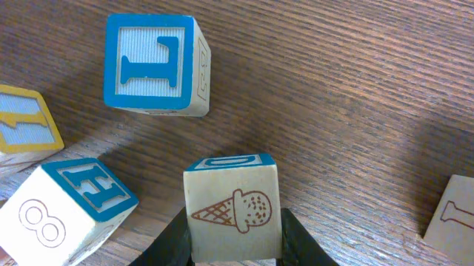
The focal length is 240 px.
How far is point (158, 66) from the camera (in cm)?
7.9
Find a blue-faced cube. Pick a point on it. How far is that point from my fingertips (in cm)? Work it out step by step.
Where the fingertips would meet: at (234, 220), depth ≈ 9.5 cm
Blue-faced cube: at (231, 183), depth ≈ 7.7 cm
Ahead = object depth − fingertip depth = 7.7 − 9.5 = -1.8 cm
Right of the fingertips ≈ -0.1 cm
Down from the fingertips ≈ -1.8 cm
Total distance = √(ahead² + right² + down²) = √((-1.8)² + (-0.1)² + (-1.8)²) = 2.5 cm
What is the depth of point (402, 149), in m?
0.102
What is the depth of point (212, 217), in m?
0.078
